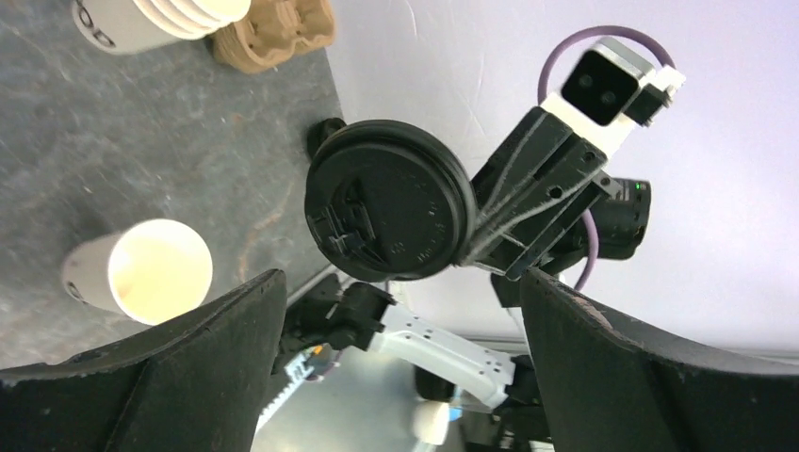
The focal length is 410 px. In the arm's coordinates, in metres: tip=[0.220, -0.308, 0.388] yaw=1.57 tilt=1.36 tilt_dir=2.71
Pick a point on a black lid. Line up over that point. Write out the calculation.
Black lid: at (389, 198)
Going straight down, the gripper lands: left of the image
Error right in the image: about 0.030 m
Error up in the image: about 0.040 m
Image right, in the arm's axes = (cos(yaw), sin(yaw)) = (cos(1.57), sin(1.57)) = (0.001, 1.000)
Image up, in the arm's axes = (-sin(yaw), cos(yaw)) = (-1.000, 0.001)
Move = error right * image right + error up * image up = 0.030 * (0.001, 1.000) + 0.040 * (-1.000, 0.001) = (-0.040, 0.030) m
New position = tip + move = (0.220, -0.308) + (-0.040, 0.030) = (0.180, -0.278) m
Distance to move = sqrt((-0.040)^2 + 0.030^2) = 0.050 m
Lined up before the move (within 0.02 m)? 0.050 >= 0.02, so no
